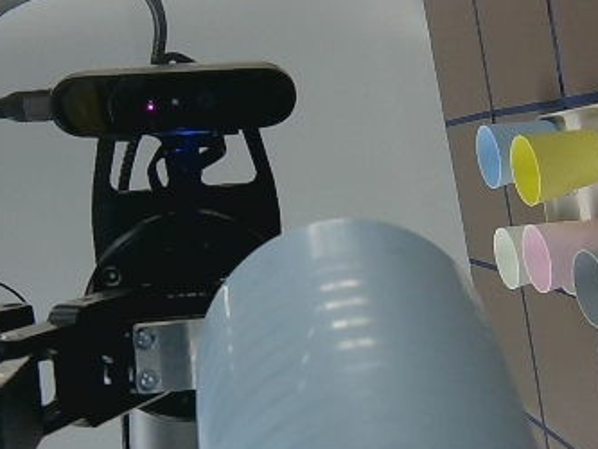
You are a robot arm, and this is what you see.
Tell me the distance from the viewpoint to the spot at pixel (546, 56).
979 millimeters.
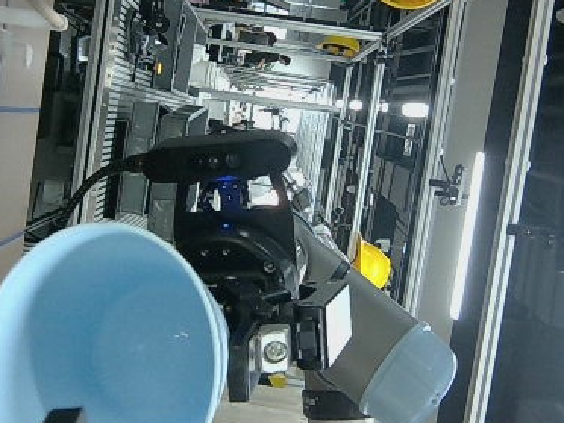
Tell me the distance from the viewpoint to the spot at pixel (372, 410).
487 millimeters.
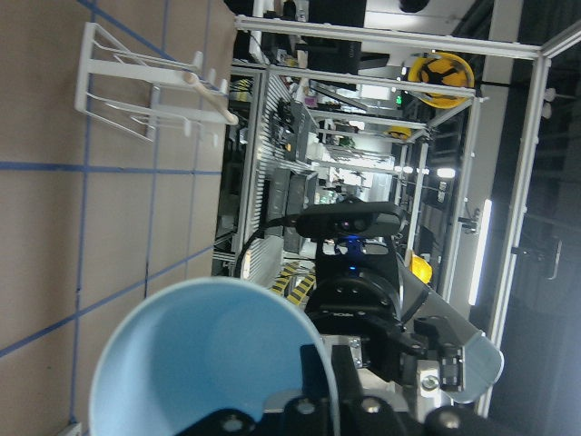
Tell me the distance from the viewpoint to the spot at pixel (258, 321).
196 millimeters.
